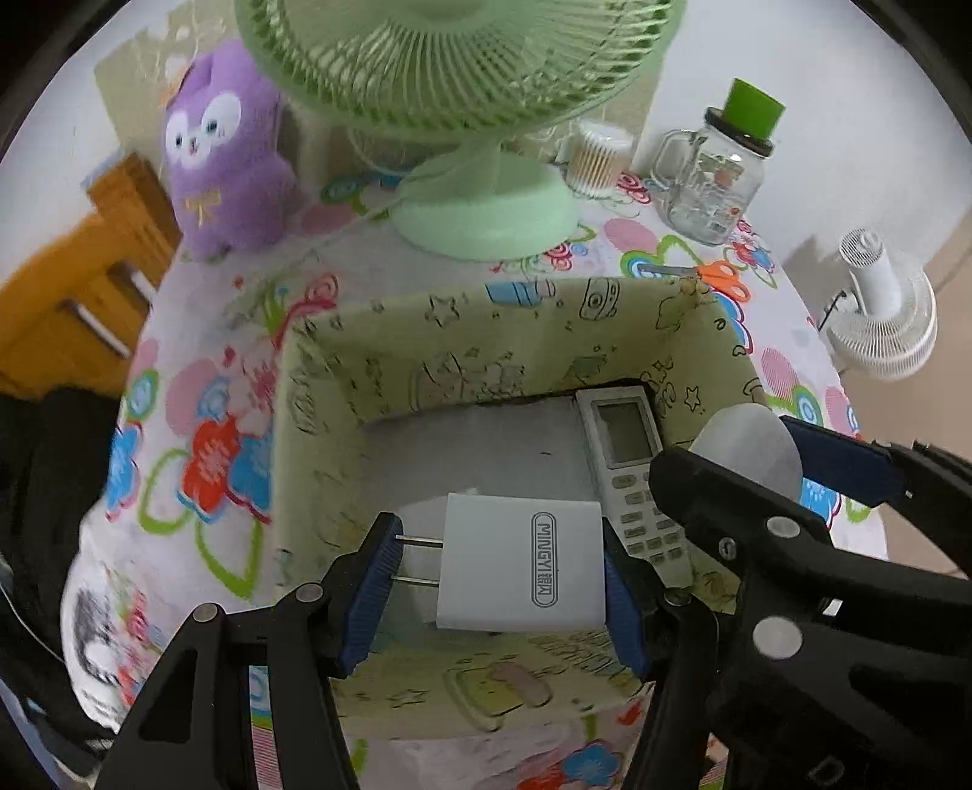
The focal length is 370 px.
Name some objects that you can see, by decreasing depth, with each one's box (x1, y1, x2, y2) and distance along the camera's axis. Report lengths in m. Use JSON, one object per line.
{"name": "orange handled scissors", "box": [696, 260, 751, 303], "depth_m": 0.299}
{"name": "cotton swab container", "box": [565, 119, 634, 198], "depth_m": 0.273}
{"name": "glass mason jar mug", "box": [650, 108, 773, 246], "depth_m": 0.232}
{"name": "white remote control", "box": [576, 386, 693, 588], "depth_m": 0.198}

